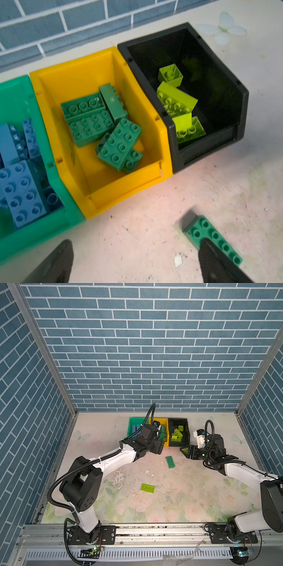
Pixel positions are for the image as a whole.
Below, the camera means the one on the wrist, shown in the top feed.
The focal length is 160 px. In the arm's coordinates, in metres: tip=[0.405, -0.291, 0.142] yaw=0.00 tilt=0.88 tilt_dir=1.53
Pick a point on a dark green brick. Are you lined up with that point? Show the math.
Dark green brick: pixel (196, 233)
Spot straight below the gripper: (129, 236)
Offset right in the image: about 0.084 m
Offset up in the image: about 0.003 m
Image right, in the arm's axes = (cos(yaw), sin(yaw)) = (cos(0.00), sin(0.00)) = (1.000, 0.000)
Image up, in the arm's axes = (-sin(yaw), cos(yaw)) = (0.000, 1.000)
Move = offset right * image right + offset up * image up = 0.084 * (1.000, 0.000) + 0.003 * (0.000, 1.000) = (0.084, 0.003) m
Goal = tip + move = (0.405, -0.291) + (0.084, 0.003) = (0.489, -0.288) m
Length of the move = sqrt(0.084^2 + 0.003^2) = 0.084 m
Lined up (within 0.02 m)? 0.084 >= 0.02, so no
